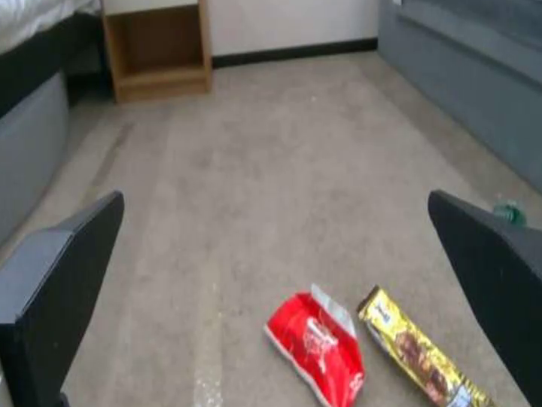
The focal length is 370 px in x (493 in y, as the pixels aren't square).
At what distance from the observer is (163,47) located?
1707mm

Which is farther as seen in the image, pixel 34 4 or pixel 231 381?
pixel 34 4

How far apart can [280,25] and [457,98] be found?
921mm

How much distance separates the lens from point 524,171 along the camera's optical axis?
90.3 centimetres

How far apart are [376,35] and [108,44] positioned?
1.257 m

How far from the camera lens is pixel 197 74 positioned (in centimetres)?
152.8

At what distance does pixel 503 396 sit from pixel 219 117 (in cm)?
105.2

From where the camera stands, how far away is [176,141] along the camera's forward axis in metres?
1.197

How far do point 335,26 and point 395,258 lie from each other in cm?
131.3

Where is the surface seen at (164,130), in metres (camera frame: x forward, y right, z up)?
(1.269, -0.376, 0.192)

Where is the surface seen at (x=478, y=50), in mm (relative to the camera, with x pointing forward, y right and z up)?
(989, 535, 299)

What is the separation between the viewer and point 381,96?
1395 mm

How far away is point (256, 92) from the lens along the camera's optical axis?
59.69 inches

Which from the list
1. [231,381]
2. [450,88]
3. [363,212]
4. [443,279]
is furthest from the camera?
[450,88]

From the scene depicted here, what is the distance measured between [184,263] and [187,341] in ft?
0.560

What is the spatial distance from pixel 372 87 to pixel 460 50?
419 millimetres

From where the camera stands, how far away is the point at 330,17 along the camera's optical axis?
180.2 cm

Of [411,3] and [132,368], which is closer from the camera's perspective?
[132,368]

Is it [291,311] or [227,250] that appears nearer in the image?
[291,311]

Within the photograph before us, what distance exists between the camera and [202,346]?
1.940 feet

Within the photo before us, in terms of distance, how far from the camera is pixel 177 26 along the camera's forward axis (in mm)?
1686

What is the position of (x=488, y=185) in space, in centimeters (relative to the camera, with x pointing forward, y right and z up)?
(91.0, 51.2, 3.3)

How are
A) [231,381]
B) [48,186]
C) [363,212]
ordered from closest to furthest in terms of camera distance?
[231,381] < [363,212] < [48,186]
